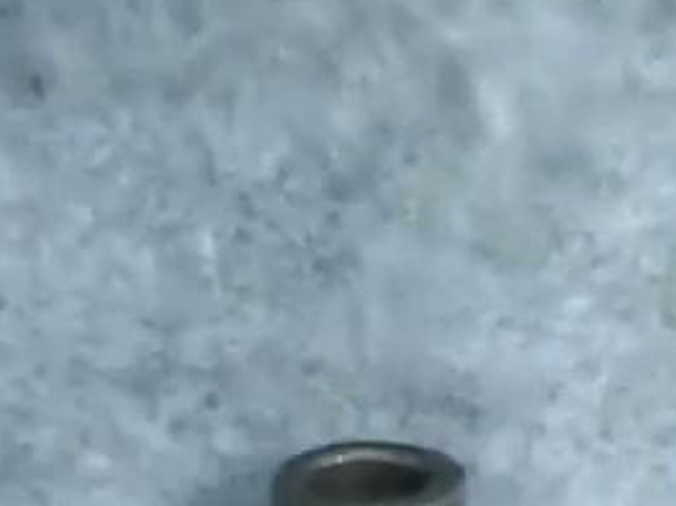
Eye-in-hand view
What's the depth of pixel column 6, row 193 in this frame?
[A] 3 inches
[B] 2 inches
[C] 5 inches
[C] 5 inches

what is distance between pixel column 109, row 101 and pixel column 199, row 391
1 inch

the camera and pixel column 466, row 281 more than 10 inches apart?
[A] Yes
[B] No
[B] No

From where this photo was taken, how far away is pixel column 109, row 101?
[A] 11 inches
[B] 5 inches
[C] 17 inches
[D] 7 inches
[B] 5 inches

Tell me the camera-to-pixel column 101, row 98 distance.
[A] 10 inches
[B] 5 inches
[B] 5 inches

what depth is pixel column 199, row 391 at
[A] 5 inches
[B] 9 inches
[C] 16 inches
[A] 5 inches

